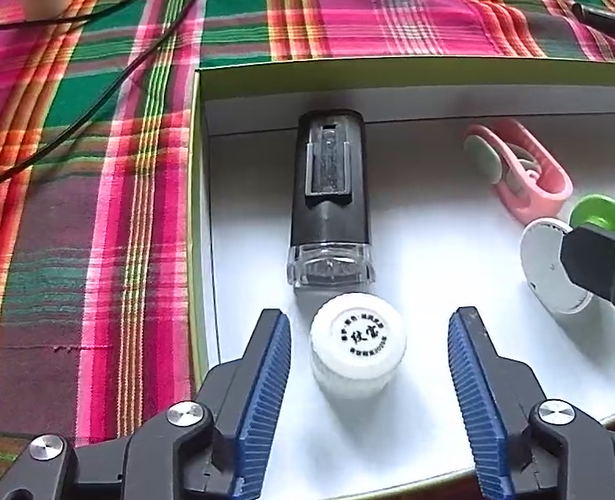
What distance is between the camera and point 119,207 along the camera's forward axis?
0.17m

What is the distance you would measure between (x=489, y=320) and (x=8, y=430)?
0.544 ft

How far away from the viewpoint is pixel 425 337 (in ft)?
0.49

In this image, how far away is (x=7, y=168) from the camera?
18.2 cm

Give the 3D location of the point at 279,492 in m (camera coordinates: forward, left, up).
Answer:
(0.124, 0.010, -0.069)

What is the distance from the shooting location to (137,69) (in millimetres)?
218

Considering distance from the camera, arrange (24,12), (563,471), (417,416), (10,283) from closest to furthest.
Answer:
1. (563,471)
2. (417,416)
3. (10,283)
4. (24,12)

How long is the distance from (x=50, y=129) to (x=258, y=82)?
0.342 feet

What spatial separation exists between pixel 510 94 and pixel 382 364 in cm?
13.8

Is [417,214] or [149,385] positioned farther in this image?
[417,214]

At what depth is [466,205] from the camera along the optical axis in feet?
0.58

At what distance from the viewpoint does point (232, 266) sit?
0.16 metres

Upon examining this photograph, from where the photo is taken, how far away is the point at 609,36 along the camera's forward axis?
10.11 inches

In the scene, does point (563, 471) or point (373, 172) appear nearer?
point (563, 471)

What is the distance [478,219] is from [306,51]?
0.397ft

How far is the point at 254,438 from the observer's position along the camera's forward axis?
85 mm

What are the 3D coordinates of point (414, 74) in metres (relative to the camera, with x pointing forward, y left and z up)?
(0.178, -0.042, 0.069)

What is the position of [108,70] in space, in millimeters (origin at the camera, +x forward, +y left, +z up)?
(217, 103, 87)

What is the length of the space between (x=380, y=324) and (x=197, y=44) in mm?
175

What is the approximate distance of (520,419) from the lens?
0.07m

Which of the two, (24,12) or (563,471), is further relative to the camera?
(24,12)

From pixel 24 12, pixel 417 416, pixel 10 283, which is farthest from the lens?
pixel 24 12

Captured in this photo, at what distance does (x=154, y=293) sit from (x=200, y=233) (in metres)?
0.03
